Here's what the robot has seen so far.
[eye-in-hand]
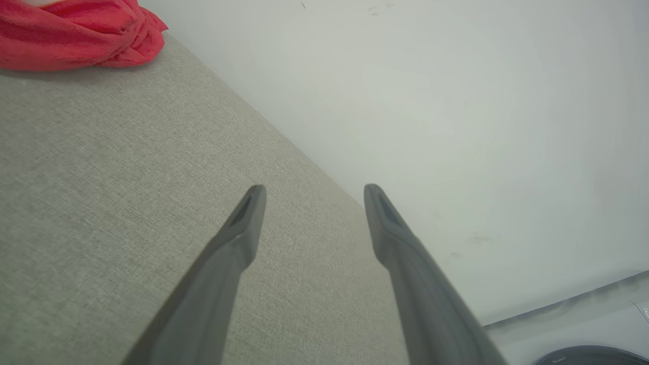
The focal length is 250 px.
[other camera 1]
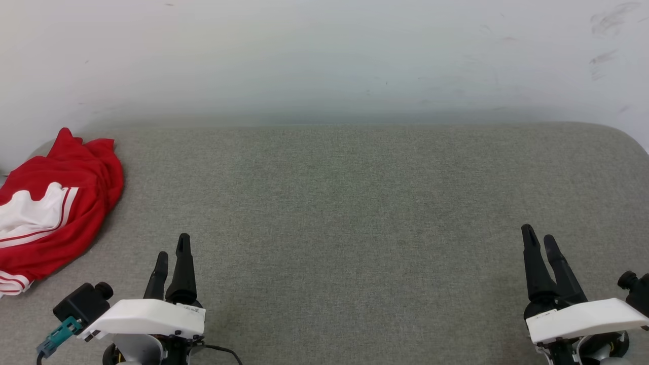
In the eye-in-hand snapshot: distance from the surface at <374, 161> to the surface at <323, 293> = 46.1 centimetres.
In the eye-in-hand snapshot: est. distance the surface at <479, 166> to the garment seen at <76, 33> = 79.0 centimetres.
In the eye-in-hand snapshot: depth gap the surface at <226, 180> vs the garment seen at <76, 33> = 8.8 centimetres.
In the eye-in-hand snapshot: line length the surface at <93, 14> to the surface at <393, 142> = 58.9 centimetres.
